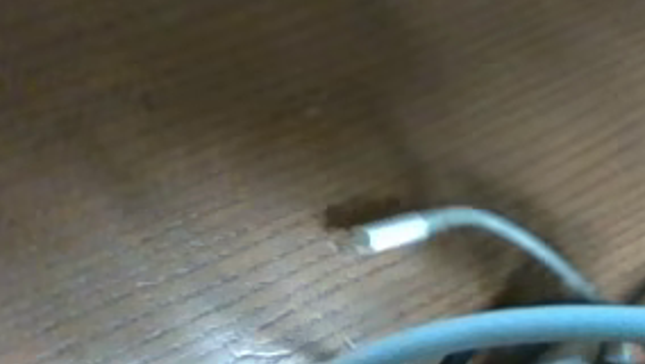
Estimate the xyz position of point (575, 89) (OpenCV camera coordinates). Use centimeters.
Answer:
(7.4, -2.7, 20.6)

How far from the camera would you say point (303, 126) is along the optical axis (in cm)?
18.9

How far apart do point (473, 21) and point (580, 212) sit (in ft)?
0.207

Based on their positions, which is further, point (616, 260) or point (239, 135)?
point (616, 260)

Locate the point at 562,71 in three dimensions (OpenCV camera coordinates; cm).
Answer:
(6.9, -3.2, 20.5)

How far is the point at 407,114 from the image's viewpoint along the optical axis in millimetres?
195

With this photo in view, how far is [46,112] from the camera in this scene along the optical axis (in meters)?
0.178

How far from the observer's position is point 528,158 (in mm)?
202

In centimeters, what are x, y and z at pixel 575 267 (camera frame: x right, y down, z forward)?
(7.3, 2.5, 20.6)

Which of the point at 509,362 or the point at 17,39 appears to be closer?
the point at 17,39

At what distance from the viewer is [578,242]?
0.206m

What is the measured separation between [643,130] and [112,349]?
0.156m

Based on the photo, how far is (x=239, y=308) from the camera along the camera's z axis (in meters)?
0.186

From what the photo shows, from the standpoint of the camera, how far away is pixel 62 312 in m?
0.179

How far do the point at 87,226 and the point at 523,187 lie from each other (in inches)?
4.35

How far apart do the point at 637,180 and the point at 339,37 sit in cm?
9.9

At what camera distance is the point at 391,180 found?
194mm

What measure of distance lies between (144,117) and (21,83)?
26 mm

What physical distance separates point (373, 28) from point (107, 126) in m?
0.068

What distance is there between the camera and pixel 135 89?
182mm
